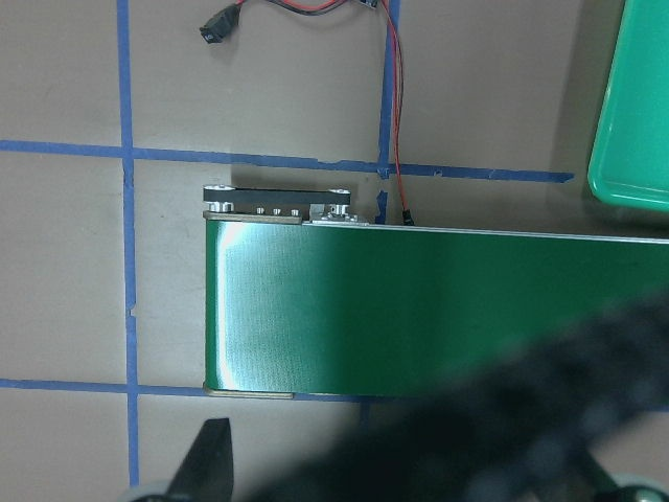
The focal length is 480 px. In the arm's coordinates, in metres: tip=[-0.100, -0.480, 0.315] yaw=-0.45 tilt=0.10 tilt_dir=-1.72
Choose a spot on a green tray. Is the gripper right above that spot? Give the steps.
Green tray: pixel (628, 175)
Going straight down, the gripper lands at: (343, 263)
Gap right in the image ≈ 0.282 m
Gap up in the image ≈ 0.066 m
Image right, in the arm's axes = (cos(yaw), sin(yaw)) = (cos(-0.45), sin(-0.45)) = (0.900, -0.435)
Image up, in the arm's axes = (-sin(yaw), cos(yaw)) = (0.435, 0.900)
Move = gap right * image right + gap up * image up = 0.282 * (0.900, -0.435) + 0.066 * (0.435, 0.900) = (0.283, -0.063) m
Goal = tip + move = (-0.100, -0.480) + (0.283, -0.063) = (0.183, -0.543) m
Length of the move = sqrt(0.283^2 + (-0.063)^2) = 0.290 m
Lined up (within 0.02 m)? 0.290 >= 0.02, so no
